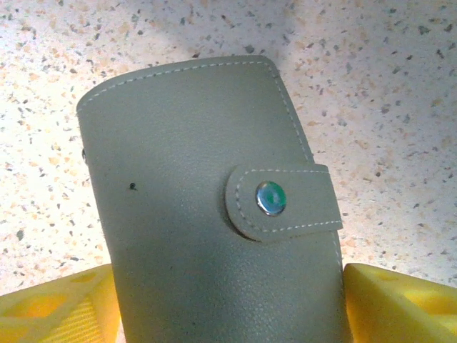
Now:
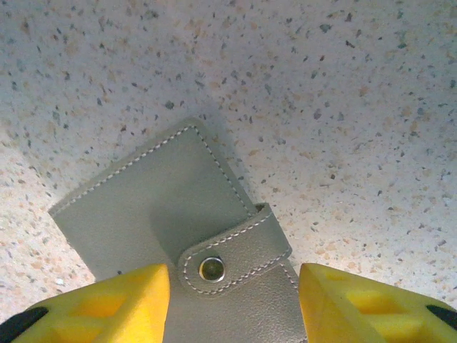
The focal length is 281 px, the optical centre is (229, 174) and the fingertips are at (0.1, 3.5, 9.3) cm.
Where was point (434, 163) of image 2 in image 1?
out of view
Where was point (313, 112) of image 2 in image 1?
[382, 106]
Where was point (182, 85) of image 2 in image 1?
[269, 34]
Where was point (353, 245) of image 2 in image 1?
[373, 248]
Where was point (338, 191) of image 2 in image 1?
[378, 190]
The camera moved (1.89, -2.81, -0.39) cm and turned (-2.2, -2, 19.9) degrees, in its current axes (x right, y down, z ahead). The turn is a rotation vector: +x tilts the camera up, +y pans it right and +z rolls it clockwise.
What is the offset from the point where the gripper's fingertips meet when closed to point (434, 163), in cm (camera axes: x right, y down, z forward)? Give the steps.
In image 1: out of view, so can't triangulate
Depth ≈ 11.9 cm
Right of the camera = (x − centre x) × depth ÷ focal length = (434 − 229) × 11.9 ÷ 281 = 8.7 cm
Down from the camera = (y − centre y) × depth ÷ focal length = (163 − 174) × 11.9 ÷ 281 = -0.5 cm
Offset = (right, down, depth) − fingertips = (8.7, -0.5, 11.9) − (0.1, 3.5, 9.3) = (8.6, -4.0, 2.6) cm
Would closing now pinch that exact spot? no
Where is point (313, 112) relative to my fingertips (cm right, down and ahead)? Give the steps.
In image 1: (382, 106)
Lens distortion: small
Corrected for the turn = (382, 106) rotated by (2.2, 2, -19.9) degrees = (361, 42)
Shift in y = 42 − 112 = -70 px
Pixels from centre = 42 − 174 = -132 px
Depth = (focal length × move down − pixels from centre × move ahead) ÷ shift = (281 × (-2.81) − (-132) × (-0.39)) ÷ (-70) = (-789.61 − 51.48) ÷ (-70) = -841.09 ÷ (-70) = 12.0 cm
Right of the camera = (x − centre x) × depth ÷ focal length = (313 − 229) × 12.0 ÷ 281 = 3.6 cm
Down from the camera = (y − centre y) × depth ÷ focal length = (112 − 174) × 12.0 ÷ 281 = -2.6 cm
Offset = (right, down, depth) − fingertips = (3.6, -2.6, 12.0) − (0.1, 3.5, 9.3) = (3.5, -6.1, 2.7) cm
Would closing now pinch that exact spot? no
